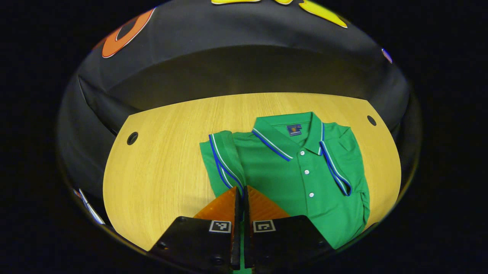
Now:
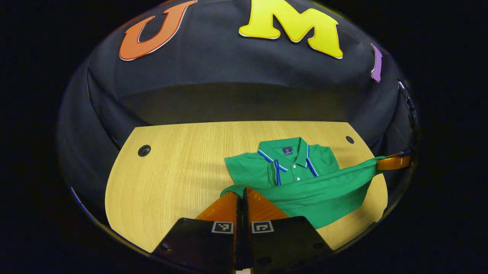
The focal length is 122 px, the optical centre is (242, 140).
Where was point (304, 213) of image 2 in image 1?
hidden
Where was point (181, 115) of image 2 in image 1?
[166, 96]
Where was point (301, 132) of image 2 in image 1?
[314, 106]
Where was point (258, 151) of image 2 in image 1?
[253, 131]
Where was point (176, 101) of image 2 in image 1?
[157, 81]
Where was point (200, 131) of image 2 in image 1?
[187, 111]
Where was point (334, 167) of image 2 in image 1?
[355, 156]
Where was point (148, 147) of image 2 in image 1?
[136, 134]
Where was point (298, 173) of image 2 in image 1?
[307, 163]
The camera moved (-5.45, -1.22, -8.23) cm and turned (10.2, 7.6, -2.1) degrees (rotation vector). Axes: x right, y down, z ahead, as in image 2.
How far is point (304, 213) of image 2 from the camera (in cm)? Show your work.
In image 1: hidden, so can't triangulate
Depth by eye ≈ 18.8 cm
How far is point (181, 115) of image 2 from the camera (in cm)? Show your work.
In image 1: (166, 96)
Lens distortion: too large to triangulate
Depth by eye ≈ 36.4 cm
